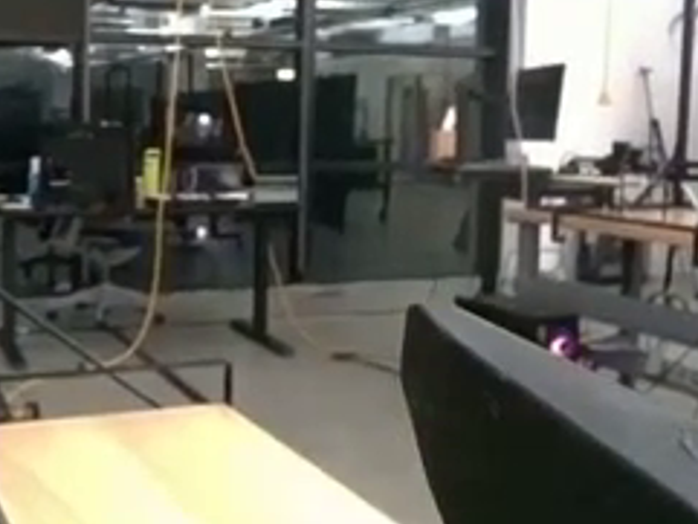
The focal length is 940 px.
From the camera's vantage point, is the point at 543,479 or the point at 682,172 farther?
the point at 682,172

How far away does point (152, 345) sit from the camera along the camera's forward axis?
4465 mm

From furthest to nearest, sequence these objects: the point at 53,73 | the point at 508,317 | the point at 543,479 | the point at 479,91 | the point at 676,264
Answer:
1. the point at 479,91
2. the point at 53,73
3. the point at 676,264
4. the point at 508,317
5. the point at 543,479

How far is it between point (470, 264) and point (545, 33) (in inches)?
52.71

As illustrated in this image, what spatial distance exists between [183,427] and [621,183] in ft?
11.29

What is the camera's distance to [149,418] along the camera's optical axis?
66.9 cm

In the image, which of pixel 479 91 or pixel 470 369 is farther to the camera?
pixel 479 91

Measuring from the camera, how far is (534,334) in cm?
357.4

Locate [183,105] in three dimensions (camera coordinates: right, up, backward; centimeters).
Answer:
(-83.4, 79.1, -468.9)

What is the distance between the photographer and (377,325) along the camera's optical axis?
5137mm

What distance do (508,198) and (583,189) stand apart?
1.205 ft

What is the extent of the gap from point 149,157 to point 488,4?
224.1 centimetres

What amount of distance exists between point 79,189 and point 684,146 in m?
2.50

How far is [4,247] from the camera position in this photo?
419.8 centimetres

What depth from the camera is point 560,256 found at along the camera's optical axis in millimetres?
4156

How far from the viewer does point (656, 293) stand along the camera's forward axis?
403.4 cm

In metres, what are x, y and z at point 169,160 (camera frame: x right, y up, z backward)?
(-0.847, 0.477, -4.373)

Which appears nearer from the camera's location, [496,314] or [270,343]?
[496,314]

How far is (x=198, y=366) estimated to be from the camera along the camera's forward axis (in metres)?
3.90

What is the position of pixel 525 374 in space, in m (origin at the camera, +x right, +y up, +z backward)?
(0.016, -0.010, -0.094)

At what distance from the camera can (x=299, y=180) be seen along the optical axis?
4950 mm

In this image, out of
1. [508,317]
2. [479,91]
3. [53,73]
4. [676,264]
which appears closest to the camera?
[508,317]

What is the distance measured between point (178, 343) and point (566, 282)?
1797 millimetres
